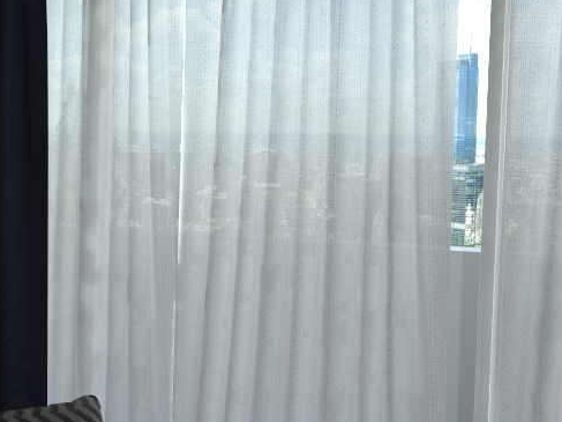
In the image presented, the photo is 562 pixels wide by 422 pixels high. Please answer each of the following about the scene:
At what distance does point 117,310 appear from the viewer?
4.27m

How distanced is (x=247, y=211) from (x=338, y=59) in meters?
0.69

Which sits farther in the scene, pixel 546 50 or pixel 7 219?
pixel 7 219

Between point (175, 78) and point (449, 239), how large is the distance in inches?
50.4

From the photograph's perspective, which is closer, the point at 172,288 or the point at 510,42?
the point at 510,42

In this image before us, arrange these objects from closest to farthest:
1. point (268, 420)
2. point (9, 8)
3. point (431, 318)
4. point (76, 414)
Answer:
point (76, 414) < point (431, 318) < point (268, 420) < point (9, 8)

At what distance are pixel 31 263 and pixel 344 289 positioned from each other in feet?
4.58

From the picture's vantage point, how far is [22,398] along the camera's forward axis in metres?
4.37

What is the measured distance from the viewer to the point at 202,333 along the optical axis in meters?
4.12

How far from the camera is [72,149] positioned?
4356mm

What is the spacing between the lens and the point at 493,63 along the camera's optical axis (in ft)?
12.3

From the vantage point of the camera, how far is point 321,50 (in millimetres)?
3953

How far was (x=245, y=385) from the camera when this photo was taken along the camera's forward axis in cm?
409

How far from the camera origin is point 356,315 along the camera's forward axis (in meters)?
3.91

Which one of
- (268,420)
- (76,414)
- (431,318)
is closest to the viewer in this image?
(76,414)

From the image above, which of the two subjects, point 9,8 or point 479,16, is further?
point 9,8

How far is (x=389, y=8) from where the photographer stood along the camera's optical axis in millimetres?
3840

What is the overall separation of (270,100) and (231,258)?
25.7 inches

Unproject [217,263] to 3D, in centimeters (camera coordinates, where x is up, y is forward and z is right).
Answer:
(-21, 405, -25)

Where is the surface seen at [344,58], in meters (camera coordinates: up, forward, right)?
(0.57, 3.85, 0.24)

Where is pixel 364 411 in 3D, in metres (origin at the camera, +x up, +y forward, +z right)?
(-0.75, 3.86, 0.31)

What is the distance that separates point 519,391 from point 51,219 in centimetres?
208

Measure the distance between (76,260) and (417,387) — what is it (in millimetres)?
1559
